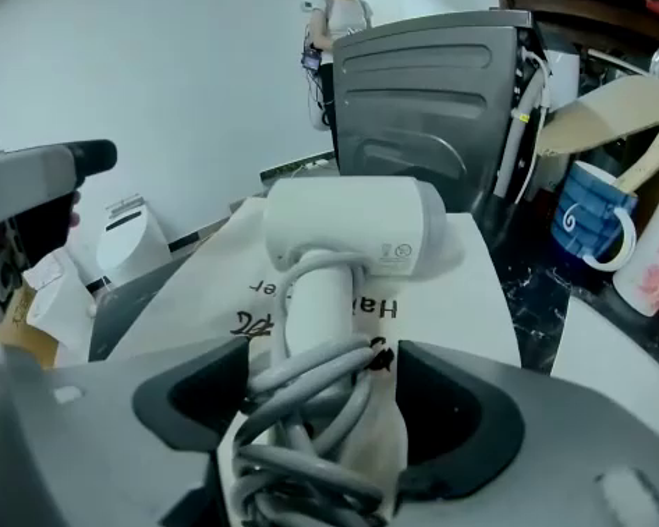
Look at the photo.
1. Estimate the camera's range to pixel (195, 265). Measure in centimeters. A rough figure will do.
Roughly 17 cm from the viewpoint.
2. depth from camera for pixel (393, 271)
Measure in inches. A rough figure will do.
Estimated at 5 in.
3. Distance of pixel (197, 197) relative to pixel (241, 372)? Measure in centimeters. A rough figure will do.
I'd say 181 cm.
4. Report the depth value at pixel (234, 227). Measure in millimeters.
Approximately 203 mm.
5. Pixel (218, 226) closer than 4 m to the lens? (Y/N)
Y
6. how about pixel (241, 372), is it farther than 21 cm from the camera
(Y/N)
N
